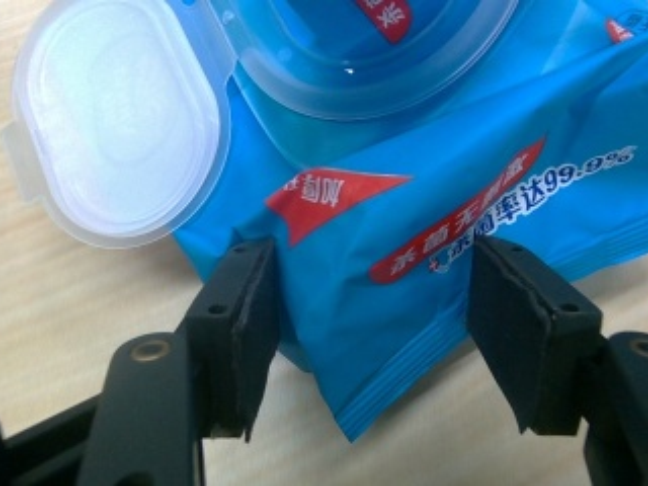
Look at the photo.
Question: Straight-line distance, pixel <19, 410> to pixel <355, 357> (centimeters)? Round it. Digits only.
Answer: 11

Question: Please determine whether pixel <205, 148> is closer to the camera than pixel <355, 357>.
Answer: Nope

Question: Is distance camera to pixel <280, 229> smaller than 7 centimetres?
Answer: Nope

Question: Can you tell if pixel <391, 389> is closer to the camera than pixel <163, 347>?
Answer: Nope

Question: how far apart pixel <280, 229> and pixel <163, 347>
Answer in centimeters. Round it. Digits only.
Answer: 4

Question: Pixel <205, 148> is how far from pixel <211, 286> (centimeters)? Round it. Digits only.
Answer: 6

